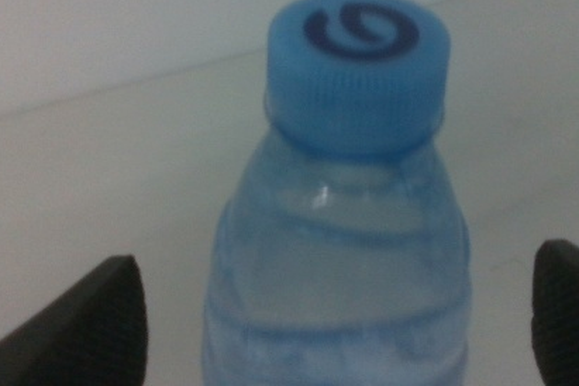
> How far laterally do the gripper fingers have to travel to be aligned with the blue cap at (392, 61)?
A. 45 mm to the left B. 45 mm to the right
B
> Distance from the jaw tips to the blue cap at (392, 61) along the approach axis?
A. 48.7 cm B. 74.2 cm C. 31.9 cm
C
